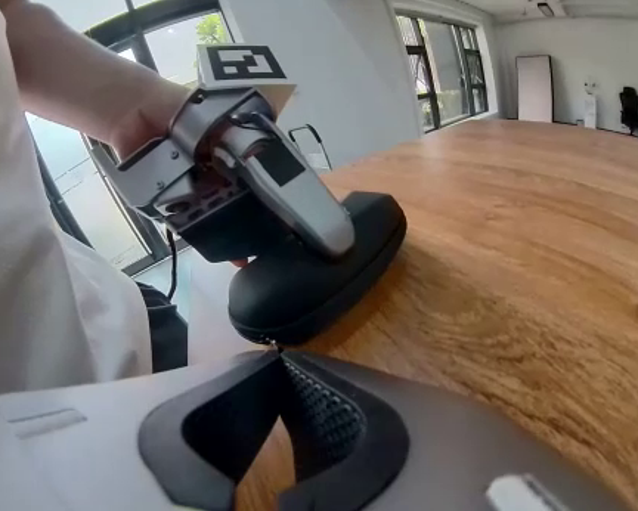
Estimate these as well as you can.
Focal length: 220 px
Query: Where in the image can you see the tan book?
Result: not in this picture
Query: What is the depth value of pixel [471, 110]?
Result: 3.688 m
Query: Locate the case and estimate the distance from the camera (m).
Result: [324, 265], 0.127 m
